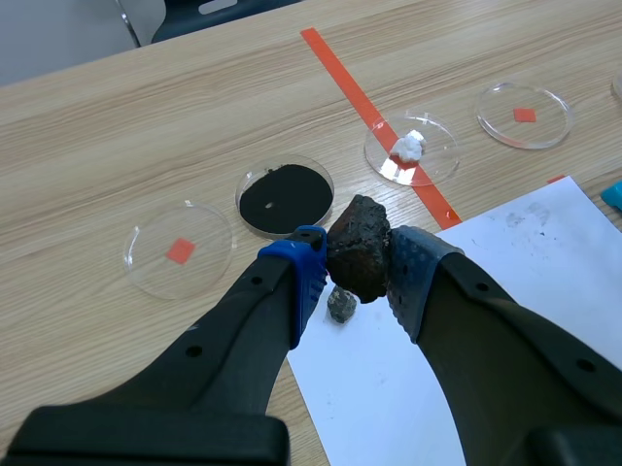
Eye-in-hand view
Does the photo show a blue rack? No.
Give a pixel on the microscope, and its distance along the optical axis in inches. Microscope not found.
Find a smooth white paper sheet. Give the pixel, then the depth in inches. (544, 267), 12 inches
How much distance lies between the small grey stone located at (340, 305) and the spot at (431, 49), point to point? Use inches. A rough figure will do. 14
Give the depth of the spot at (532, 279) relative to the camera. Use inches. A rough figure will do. 12
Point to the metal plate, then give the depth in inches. Metal plate not found.
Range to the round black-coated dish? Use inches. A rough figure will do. 14
